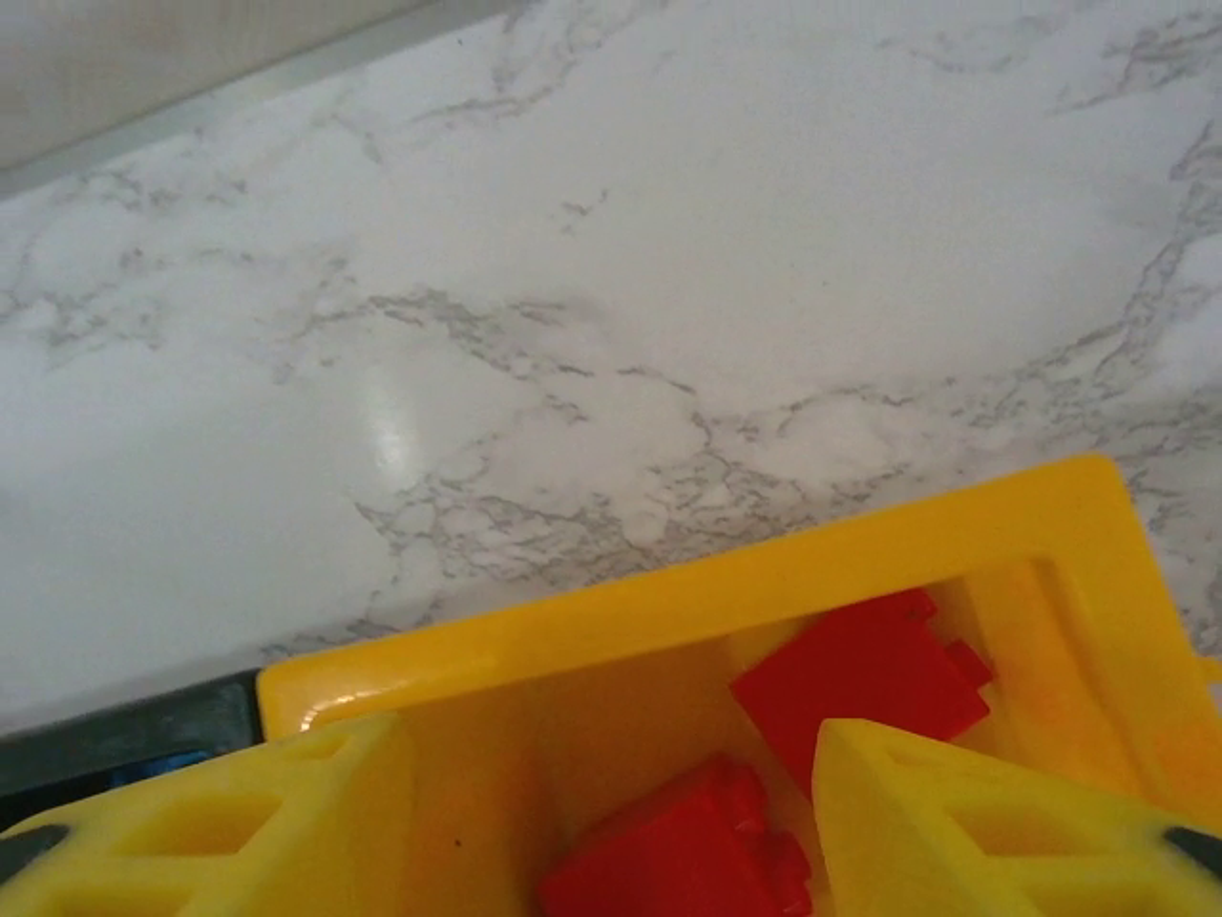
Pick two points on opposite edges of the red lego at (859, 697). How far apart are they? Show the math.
Actual span ≈ 3.7 cm
Opposite edges: (777, 756), (937, 642)
Span in pixels = √((937 - 777)² + (756 - 642)²) = 196 px
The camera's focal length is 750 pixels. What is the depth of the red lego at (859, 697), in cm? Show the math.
Depth = focal length · actual span / span in pixels = 750 · 3.7 / 196 = 14.2 cm
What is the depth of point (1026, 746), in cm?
14.3
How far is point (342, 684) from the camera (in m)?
0.11
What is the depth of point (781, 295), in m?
0.18
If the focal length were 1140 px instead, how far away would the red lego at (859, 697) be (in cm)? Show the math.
Depth = focal length · actual span / span in pixels = 1140 · 3.7 / 196 = 21.5 cm
